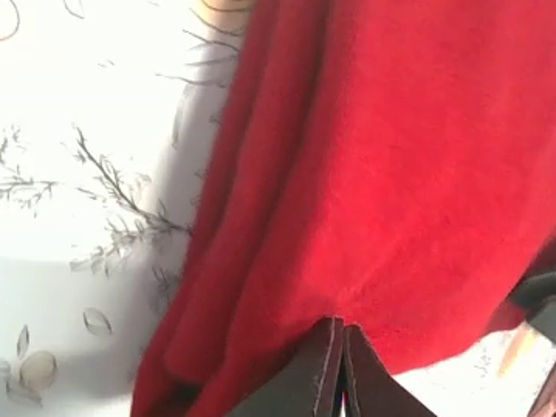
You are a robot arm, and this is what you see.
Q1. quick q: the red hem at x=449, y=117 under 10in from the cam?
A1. Yes.

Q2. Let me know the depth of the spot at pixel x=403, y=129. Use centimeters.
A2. The spot at pixel x=403, y=129 sits about 14.5cm away.

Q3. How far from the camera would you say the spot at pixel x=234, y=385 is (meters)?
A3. Looks like 0.127m.

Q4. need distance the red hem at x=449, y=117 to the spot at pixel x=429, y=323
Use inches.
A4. Around 2.8in.

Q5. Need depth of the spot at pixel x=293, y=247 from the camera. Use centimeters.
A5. Estimated at 12.3cm.

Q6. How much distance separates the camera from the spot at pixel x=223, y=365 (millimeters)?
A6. 129mm.

